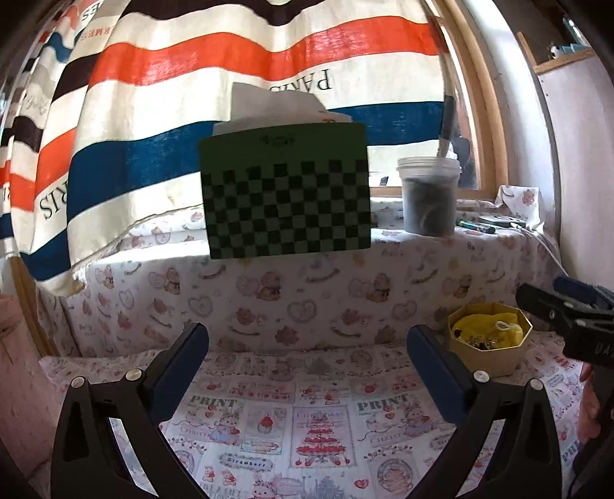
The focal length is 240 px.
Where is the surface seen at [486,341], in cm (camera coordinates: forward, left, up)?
(21.4, -22.5, -10.5)

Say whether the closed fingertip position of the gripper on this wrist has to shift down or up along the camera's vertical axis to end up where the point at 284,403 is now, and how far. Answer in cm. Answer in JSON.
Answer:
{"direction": "down", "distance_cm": 11.3}

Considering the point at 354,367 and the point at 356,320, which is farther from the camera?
the point at 356,320

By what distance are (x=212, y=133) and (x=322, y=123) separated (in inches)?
4.64

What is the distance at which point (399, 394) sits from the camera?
0.200m

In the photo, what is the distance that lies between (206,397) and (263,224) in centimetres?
19.6

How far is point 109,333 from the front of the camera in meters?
0.288

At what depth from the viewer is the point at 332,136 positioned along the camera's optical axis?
206 millimetres

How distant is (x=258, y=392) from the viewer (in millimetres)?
217

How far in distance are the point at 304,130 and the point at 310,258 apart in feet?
0.450

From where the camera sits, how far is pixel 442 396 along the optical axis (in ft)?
0.207

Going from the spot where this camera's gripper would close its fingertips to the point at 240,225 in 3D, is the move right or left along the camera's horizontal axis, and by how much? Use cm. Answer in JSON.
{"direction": "left", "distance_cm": 6.5}

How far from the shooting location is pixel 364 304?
0.913 feet

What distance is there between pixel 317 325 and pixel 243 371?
10.8 centimetres

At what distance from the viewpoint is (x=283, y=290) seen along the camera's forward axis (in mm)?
273

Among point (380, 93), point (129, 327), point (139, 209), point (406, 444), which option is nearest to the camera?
point (406, 444)

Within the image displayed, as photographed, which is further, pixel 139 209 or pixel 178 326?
pixel 178 326

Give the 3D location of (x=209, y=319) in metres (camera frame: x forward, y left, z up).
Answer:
(0.282, 0.124, -0.082)

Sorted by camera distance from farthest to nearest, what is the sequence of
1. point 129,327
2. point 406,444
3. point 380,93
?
point 129,327, point 380,93, point 406,444

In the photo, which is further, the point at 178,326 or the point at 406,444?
the point at 178,326

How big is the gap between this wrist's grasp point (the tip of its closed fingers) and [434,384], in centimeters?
7.9

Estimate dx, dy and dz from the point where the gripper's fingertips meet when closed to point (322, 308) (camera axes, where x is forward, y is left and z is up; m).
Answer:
(0.150, -0.022, -0.028)

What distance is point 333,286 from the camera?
27.3 centimetres

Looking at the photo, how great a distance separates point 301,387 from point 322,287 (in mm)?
117

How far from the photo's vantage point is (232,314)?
0.280 metres

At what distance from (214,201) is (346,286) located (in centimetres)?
17.5

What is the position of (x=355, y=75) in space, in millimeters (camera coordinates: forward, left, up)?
(249, -70, 250)
